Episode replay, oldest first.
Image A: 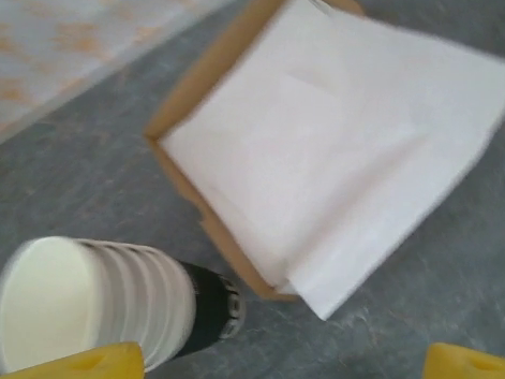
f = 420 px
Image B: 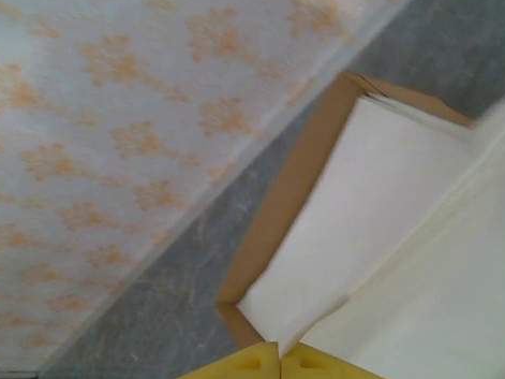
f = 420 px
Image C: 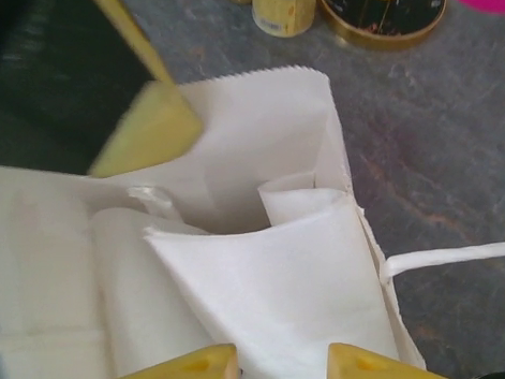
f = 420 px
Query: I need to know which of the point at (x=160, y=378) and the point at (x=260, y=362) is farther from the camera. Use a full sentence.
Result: Checking the point at (x=160, y=378) against the point at (x=260, y=362), the farther from the camera turns out to be the point at (x=260, y=362).
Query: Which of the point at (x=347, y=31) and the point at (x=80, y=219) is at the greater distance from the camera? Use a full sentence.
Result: Of the point at (x=347, y=31) and the point at (x=80, y=219), the more distant from the viewpoint is the point at (x=347, y=31).
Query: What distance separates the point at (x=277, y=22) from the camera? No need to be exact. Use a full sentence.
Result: Relative to the camera, the point at (x=277, y=22) sits at a depth of 476mm.
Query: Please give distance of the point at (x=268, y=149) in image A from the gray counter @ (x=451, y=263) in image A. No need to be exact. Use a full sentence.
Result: The direct distance between the point at (x=268, y=149) in image A and the gray counter @ (x=451, y=263) in image A works out to 179mm.
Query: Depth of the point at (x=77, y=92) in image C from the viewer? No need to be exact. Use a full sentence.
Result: The point at (x=77, y=92) in image C has a depth from the camera of 112mm.
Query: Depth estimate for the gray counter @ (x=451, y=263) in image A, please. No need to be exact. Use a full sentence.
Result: The z-distance from the camera to the gray counter @ (x=451, y=263) in image A is 304mm.
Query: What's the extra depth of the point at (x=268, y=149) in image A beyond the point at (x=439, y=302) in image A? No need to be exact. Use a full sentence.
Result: The point at (x=268, y=149) in image A sits deeper in the scene than the point at (x=439, y=302) in image A, by 77mm.
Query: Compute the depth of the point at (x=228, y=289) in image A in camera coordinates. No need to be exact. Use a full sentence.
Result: Seen from the camera, the point at (x=228, y=289) in image A lies at a depth of 358mm.
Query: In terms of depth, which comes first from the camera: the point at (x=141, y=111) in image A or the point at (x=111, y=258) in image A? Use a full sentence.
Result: Depth-wise, of the point at (x=141, y=111) in image A and the point at (x=111, y=258) in image A, the nearer is the point at (x=111, y=258) in image A.
